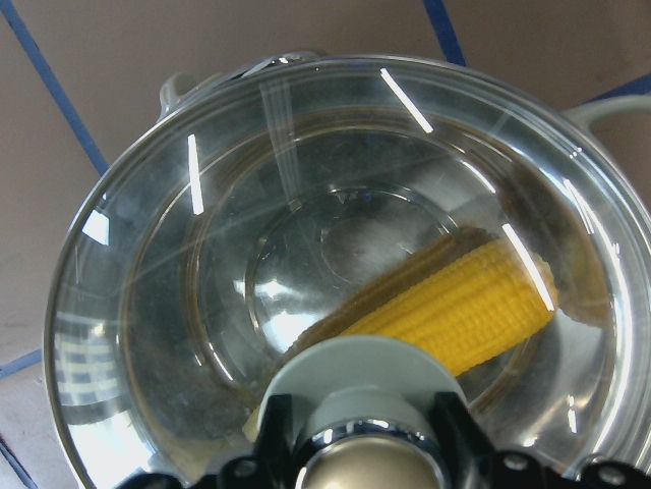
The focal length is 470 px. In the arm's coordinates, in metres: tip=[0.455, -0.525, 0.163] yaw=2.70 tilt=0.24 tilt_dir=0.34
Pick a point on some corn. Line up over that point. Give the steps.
Corn: at (458, 305)
Going straight down, the gripper lands at: (378, 324)
Offset right in the picture ≈ 0.037 m
Offset up in the picture ≈ 0.012 m
Picture right, in the arm's axes = (cos(yaw), sin(yaw)) = (cos(2.70), sin(2.70)) = (-0.904, 0.427)
Picture up, in the arm's axes = (-sin(yaw), cos(yaw)) = (-0.427, -0.904)
Move = offset right × picture right + offset up × picture up = 0.037 × (-0.904, 0.427) + 0.012 × (-0.427, -0.904) = (-0.039, 0.005) m
New position = tip + move = (0.455, -0.525) + (-0.039, 0.005) = (0.416, -0.520) m
Length of the move = √((-0.039)² + 0.005²) = 0.039 m
Lined up before the move (within 0.02 m)? 0.039 ≥ 0.02, so no
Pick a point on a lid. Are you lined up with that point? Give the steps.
Lid: at (203, 255)
Going straight down, the gripper lands at: (378, 324)
Offset right in the picture ≈ -0.093 m
Offset up in the picture ≈ 0.030 m
Picture right, in the arm's axes = (cos(yaw), sin(yaw)) = (cos(2.70), sin(2.70)) = (-0.904, 0.427)
Picture up, in the arm's axes = (-sin(yaw), cos(yaw)) = (-0.427, -0.904)
Move = offset right × picture right + offset up × picture up = -0.093 × (-0.904, 0.427) + 0.030 × (-0.427, -0.904) = (0.071, -0.067) m
New position = tip + move = (0.455, -0.525) + (0.071, -0.067) = (0.526, -0.592) m
Length of the move = √(0.071² + (-0.067)²) = 0.098 m
Lined up (within 0.02 m)? 0.098 ≥ 0.02, so no
